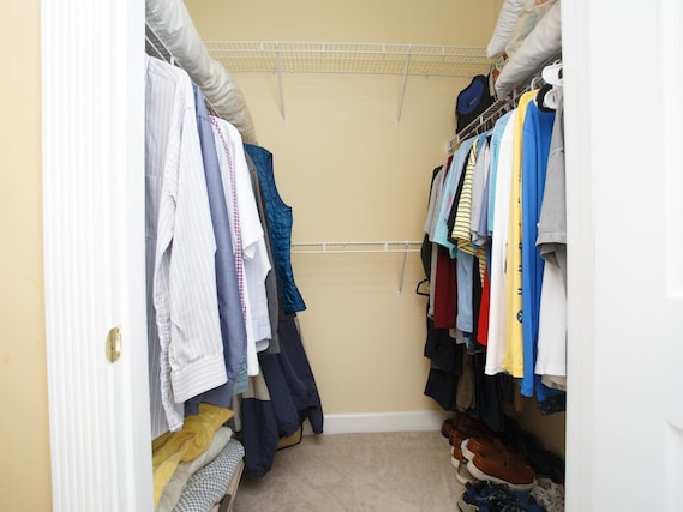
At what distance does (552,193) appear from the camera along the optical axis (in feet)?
2.11

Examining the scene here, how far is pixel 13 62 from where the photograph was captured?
467 millimetres

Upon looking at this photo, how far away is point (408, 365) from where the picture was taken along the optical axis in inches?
66.4

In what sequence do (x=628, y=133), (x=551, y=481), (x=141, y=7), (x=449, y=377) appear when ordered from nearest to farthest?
(x=628, y=133), (x=141, y=7), (x=551, y=481), (x=449, y=377)

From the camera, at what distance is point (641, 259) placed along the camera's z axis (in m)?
0.39

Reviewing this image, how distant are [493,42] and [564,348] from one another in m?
1.14

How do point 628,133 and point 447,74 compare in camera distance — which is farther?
point 447,74

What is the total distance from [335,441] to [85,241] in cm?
160

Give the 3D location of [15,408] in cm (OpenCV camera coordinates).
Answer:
(-51, 24, 46)

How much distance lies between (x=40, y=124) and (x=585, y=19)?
91cm

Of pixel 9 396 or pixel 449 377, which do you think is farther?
pixel 449 377

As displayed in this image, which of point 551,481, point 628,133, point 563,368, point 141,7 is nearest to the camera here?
point 628,133

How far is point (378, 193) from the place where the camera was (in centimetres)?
168

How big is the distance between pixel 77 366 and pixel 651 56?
3.10ft

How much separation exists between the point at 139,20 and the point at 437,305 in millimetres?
1259

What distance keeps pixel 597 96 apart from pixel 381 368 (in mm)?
1578

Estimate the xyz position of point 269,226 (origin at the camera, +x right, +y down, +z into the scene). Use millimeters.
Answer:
(-278, -117, 1110)

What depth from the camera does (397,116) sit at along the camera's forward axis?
5.47 ft

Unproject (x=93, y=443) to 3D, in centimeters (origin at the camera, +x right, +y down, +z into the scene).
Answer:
(-38, 29, 45)

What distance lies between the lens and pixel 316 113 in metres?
1.67

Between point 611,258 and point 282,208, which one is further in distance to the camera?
point 282,208

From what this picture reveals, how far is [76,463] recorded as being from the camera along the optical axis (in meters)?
0.45

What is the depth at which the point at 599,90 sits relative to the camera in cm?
43
